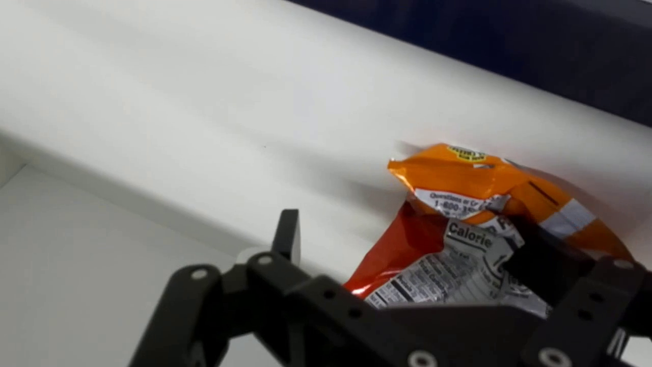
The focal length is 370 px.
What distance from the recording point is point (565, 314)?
81 mm

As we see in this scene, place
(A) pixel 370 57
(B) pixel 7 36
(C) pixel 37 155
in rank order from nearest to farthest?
(A) pixel 370 57
(B) pixel 7 36
(C) pixel 37 155

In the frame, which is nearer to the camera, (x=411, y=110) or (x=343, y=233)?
(x=411, y=110)

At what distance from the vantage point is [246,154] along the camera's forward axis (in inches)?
8.56

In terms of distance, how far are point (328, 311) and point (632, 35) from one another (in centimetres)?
10.6

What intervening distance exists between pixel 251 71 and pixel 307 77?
1.08 inches

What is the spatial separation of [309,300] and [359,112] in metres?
0.087

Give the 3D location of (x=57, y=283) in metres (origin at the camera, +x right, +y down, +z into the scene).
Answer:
(-0.268, 0.102, 0.367)

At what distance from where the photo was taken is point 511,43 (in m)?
0.111

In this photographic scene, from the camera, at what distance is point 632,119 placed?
0.369ft

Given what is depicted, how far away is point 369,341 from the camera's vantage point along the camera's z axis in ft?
0.243

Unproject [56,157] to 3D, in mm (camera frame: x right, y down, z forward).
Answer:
(-268, -21, 365)

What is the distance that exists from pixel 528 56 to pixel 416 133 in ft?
0.161

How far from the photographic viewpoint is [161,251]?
1.281 feet

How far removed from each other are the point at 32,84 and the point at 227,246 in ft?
0.675

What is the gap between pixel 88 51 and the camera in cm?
19.8

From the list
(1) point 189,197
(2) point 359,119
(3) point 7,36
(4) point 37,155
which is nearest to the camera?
(2) point 359,119

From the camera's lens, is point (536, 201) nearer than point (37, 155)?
Yes

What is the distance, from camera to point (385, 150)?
165mm

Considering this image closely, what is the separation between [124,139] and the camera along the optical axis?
0.270 m

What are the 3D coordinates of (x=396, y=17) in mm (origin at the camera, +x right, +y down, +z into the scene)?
(21, -51, 118)

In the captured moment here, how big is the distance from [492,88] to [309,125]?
3.18 inches

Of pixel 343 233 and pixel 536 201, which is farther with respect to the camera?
pixel 343 233
